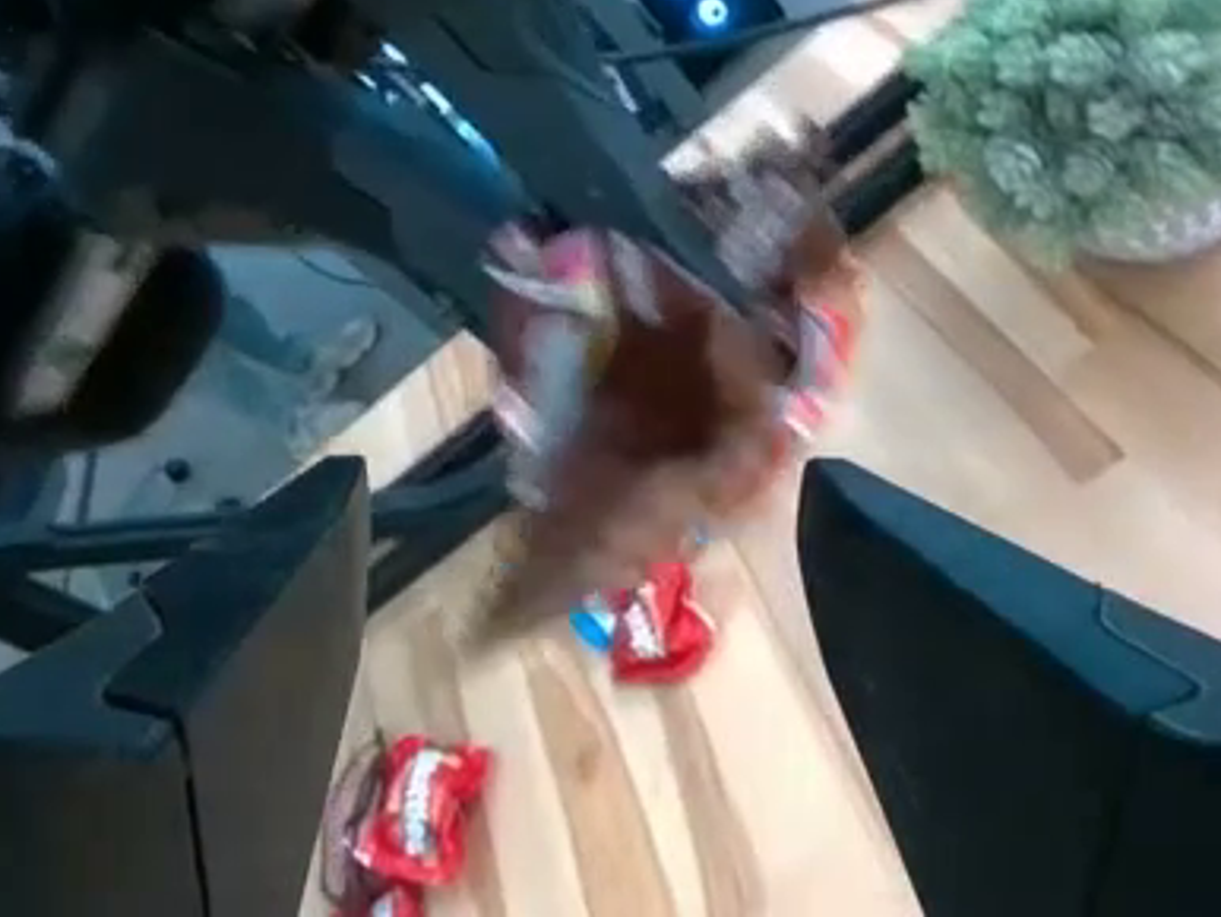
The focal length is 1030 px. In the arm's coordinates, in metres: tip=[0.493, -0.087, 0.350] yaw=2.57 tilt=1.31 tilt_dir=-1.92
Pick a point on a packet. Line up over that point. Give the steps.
Packet: at (653, 374)
Where the gripper would land: (614, 517)
Offset right in the picture ≈ 0.011 m
Offset up in the picture ≈ 0.008 m
Picture right, in the arm's axes = (cos(yaw), sin(yaw)) = (cos(2.57), sin(2.57)) = (-0.841, 0.541)
Picture up, in the arm's axes = (-sin(yaw), cos(yaw)) = (-0.541, -0.841)
Move = offset right × picture right + offset up × picture up = 0.011 × (-0.841, 0.541) + 0.008 × (-0.541, -0.841) = (-0.014, -0.001) m
Target = tip + move = (0.493, -0.087) + (-0.014, -0.001) = (0.479, -0.088) m
Distance to move = √((-0.014)² + (-0.001)²) = 0.014 m
Lined up already (within 0.02 m)? 0.014 < 0.02, so yes
